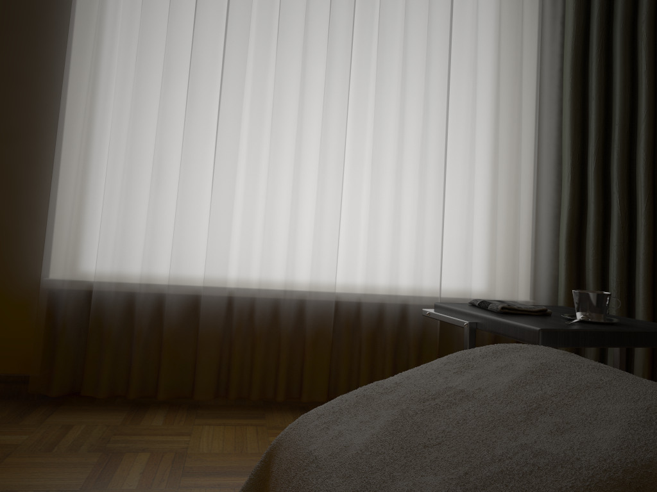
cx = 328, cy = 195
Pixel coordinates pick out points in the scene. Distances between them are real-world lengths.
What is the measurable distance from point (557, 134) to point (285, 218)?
1300mm

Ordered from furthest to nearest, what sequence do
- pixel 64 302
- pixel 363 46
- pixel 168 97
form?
pixel 363 46, pixel 168 97, pixel 64 302

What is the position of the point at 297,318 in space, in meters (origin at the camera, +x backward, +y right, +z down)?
(-2.36, -0.13, 0.51)

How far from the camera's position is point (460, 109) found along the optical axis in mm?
2535

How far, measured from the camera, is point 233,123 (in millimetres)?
2338

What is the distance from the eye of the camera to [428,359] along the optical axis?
94.7 inches

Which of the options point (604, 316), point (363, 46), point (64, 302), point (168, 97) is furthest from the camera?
point (363, 46)

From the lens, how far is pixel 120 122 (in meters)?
2.28

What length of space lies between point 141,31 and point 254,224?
0.91 metres

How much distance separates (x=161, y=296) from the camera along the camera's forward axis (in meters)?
2.28

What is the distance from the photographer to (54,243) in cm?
222

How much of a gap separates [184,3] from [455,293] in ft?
5.57

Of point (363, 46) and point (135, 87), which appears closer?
point (135, 87)

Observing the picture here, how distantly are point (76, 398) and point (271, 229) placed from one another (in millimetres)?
1039

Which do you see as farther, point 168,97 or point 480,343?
point 480,343

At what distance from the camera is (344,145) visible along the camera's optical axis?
2416 mm

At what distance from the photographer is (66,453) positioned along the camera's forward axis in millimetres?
1731

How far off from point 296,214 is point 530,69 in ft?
4.20

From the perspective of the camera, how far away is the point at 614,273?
7.55 feet

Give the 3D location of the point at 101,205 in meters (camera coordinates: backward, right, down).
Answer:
(-2.29, -0.92, 0.04)

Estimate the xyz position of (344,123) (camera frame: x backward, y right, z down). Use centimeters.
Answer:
(-242, 7, -30)

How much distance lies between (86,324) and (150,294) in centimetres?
28

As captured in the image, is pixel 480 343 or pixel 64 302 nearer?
pixel 64 302
